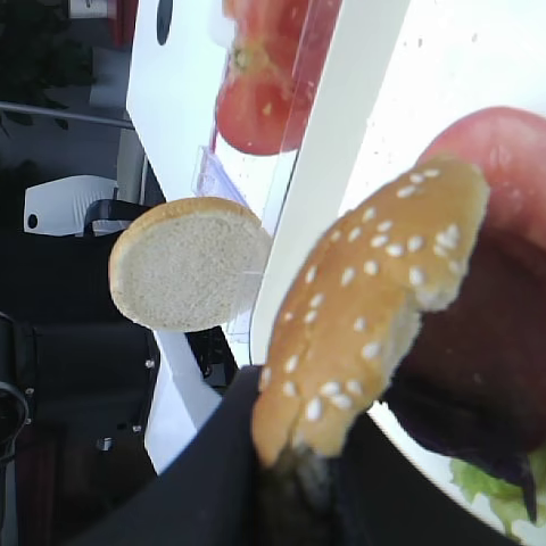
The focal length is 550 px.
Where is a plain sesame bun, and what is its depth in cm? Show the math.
Position in the image: (188, 262)
Endpoints: (111, 255), (260, 271)
Apparent size = sqrt((260 - 111)**2 + (271 - 255)**2) = 150 px
Actual size ~ 7.2 cm
Distance = focal length * actual size / apparent size = 550 * 7.2 / 150 = 26.4 cm
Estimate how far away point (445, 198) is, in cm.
8.4
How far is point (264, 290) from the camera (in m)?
0.268
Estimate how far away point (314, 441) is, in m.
0.077
